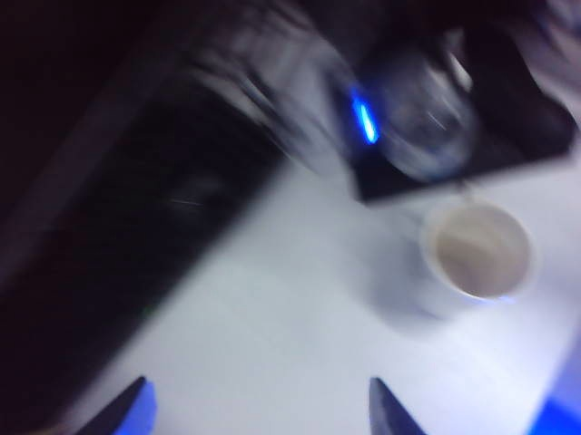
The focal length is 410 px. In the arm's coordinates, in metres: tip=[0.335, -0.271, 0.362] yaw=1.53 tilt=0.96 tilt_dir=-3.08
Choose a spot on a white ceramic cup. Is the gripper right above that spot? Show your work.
White ceramic cup: at (501, 265)
Spot straight below the gripper: (335, 409)
Error right in the image ≈ 0.148 m
Error up in the image ≈ 0.116 m
Image right, in the arm's axes = (cos(yaw), sin(yaw)) = (cos(1.53), sin(1.53)) = (0.041, 0.999)
Image up, in the arm's axes = (-sin(yaw), cos(yaw)) = (-0.999, 0.041)
Move = error right * image right + error up * image up = 0.148 * (0.041, 0.999) + 0.116 * (-0.999, 0.041) = (-0.110, 0.153) m
Goal = tip + move = (0.335, -0.271) + (-0.110, 0.153) = (0.225, -0.118) m
Length of the move = sqrt((-0.110)^2 + 0.153^2) = 0.188 m
Lined up (within 0.02 m)? 0.188 >= 0.02, so no
